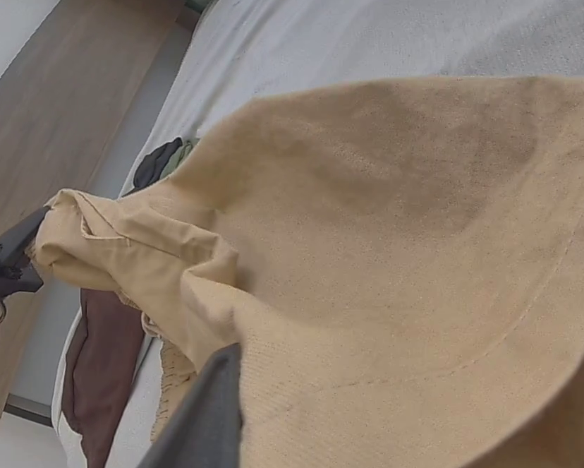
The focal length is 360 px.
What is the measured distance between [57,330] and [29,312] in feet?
0.277

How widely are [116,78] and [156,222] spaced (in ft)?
3.347

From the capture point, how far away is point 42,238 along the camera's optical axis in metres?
0.271

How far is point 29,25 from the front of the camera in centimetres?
86.0

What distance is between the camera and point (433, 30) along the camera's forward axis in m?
0.233

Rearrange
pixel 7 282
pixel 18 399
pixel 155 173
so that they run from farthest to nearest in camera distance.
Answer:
1. pixel 18 399
2. pixel 155 173
3. pixel 7 282

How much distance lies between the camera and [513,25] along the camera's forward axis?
17.8 centimetres

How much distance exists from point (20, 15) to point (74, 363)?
43.25 inches

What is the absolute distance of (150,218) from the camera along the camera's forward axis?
0.756 ft

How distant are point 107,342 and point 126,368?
0.195ft

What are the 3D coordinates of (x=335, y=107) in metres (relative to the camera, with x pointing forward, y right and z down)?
(0.177, 0.023, -0.063)

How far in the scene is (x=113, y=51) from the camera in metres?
1.002

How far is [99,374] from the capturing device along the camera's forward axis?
1.491 feet

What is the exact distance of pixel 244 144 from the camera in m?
0.215

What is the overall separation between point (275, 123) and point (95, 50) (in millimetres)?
1111

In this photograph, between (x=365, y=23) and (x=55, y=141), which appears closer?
(x=365, y=23)

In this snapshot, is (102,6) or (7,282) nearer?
(7,282)

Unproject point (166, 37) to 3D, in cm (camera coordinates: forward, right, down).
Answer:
(112.5, -44.5, -69.2)

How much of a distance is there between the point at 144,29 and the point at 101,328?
1063mm

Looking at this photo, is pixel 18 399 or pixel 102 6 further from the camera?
pixel 102 6

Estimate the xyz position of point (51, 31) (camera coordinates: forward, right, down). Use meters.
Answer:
(0.880, -0.758, -0.613)

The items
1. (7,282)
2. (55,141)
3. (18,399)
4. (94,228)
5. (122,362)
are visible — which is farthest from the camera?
(55,141)

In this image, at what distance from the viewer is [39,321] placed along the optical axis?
808 millimetres
